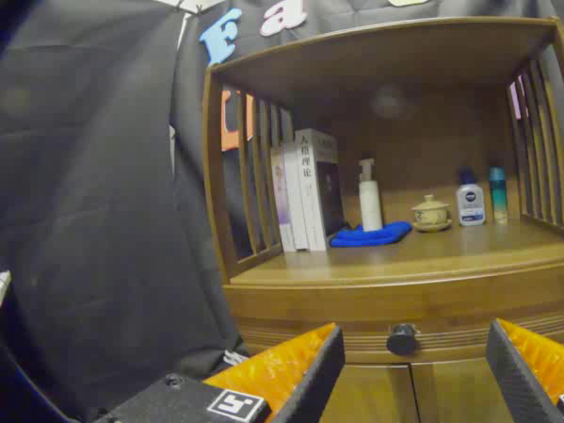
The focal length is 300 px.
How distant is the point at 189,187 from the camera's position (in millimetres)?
1311

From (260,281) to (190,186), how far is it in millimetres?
974

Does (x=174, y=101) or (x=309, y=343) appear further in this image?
(x=174, y=101)

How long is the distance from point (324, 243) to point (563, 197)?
44.1 cm

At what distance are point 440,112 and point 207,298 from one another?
1242 millimetres

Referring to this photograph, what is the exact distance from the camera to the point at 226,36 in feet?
3.964

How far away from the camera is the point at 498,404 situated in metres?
0.280

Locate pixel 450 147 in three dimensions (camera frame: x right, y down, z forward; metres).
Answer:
(0.368, -0.170, 0.590)

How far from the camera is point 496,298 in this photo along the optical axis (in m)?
0.282

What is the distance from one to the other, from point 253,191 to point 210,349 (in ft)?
3.473

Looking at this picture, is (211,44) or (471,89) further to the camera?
(211,44)

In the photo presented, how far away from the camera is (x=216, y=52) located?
124.4 cm

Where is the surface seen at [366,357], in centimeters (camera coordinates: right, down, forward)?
(9.7, 23.5, 36.8)

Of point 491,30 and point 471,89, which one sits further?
point 471,89

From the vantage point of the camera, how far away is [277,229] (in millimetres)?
633

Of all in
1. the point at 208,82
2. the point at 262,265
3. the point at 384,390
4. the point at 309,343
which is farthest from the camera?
the point at 262,265

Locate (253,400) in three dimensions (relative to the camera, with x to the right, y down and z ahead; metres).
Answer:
(-0.018, 0.066, 0.079)

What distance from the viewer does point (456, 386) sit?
310 millimetres

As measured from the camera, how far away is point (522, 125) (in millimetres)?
431

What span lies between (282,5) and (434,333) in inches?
57.50

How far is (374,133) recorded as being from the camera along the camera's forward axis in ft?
2.196

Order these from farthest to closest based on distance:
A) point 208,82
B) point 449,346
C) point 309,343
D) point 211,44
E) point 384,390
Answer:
point 211,44 → point 208,82 → point 384,390 → point 449,346 → point 309,343

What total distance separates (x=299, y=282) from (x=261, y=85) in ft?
1.351
